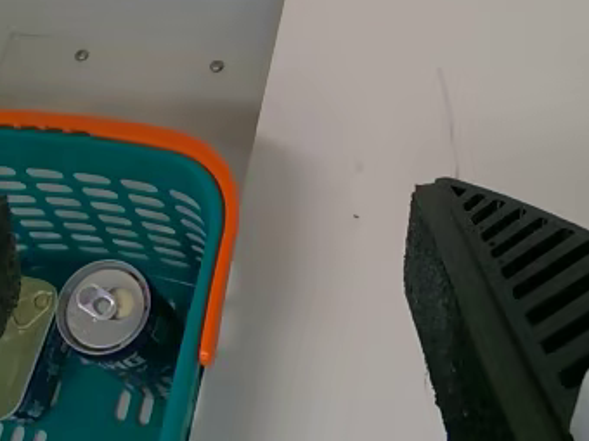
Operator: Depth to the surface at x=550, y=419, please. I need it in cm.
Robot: Its depth is about 7.5 cm.
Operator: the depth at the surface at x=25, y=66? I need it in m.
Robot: Looks like 0.648 m.
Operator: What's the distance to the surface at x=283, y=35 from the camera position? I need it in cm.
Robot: 46.2 cm.
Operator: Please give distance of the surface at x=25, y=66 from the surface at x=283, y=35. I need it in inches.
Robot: Just about 12.7 in.
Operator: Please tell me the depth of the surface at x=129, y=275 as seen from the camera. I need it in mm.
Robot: About 388 mm.
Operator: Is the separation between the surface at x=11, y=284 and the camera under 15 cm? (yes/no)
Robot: Yes
